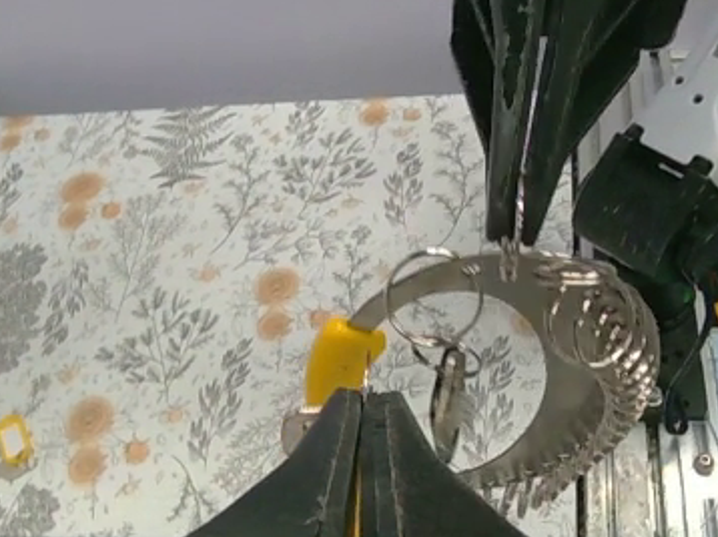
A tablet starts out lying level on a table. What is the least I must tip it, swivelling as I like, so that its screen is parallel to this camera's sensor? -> 42 degrees
